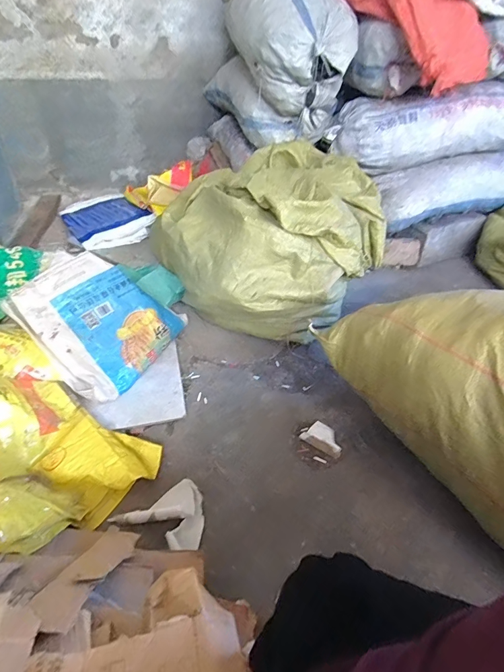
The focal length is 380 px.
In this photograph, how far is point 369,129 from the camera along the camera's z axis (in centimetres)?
146.0

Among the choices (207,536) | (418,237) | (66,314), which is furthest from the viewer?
(418,237)

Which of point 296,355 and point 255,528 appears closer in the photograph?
point 255,528

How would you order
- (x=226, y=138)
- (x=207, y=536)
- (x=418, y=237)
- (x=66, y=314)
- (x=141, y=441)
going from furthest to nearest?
(x=226, y=138), (x=418, y=237), (x=66, y=314), (x=141, y=441), (x=207, y=536)

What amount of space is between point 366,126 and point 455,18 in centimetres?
42.4

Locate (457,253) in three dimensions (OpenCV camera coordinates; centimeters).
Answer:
(92.7, -37.1, 171.8)

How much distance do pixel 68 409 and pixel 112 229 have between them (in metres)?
1.124

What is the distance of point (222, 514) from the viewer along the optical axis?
85.3cm

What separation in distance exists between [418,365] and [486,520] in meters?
0.301

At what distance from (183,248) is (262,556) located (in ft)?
3.086

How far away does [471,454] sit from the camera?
690 mm

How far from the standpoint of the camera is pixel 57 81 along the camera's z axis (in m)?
1.912

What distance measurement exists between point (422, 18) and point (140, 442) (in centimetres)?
161.0

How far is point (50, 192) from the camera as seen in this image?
2188mm

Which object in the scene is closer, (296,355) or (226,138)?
(296,355)

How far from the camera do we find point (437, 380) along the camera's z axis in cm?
73.8

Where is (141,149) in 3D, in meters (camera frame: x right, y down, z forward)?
(-0.659, -1.113, 2.226)

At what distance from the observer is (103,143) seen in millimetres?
2157

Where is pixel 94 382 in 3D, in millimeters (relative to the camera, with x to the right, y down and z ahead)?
(-453, 133, 1085)

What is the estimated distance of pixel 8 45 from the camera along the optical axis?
5.821 ft

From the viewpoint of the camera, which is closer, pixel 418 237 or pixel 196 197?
pixel 196 197

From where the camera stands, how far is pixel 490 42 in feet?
4.527

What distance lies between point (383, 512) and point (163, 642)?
1.883 feet
